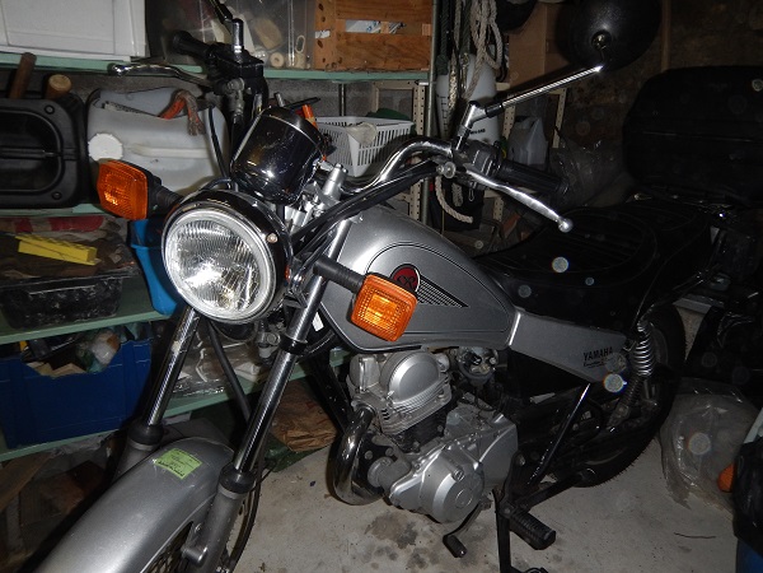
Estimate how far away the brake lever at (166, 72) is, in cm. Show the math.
Edges: (107, 67), (209, 81)
Real span ≈ 17.3 cm
Apparent span = sqrt((209 - 107)^2 + (81 - 67)^2) = 103 px
Focal length ≈ 530 px
Distance = focal length * real span / apparent span = 530 * 17.3 / 103 = 89.0 cm
